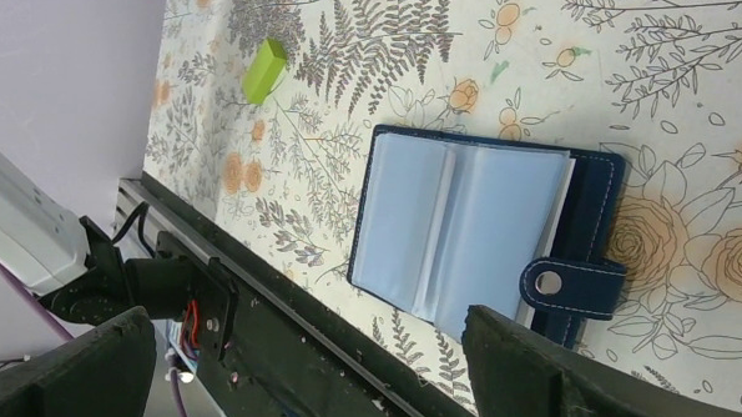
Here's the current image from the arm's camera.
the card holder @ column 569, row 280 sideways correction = Right 4.0 inches
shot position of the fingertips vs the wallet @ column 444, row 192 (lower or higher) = Lower
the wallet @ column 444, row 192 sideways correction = Right 2.8 inches
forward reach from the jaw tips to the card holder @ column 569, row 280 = 1.7 inches
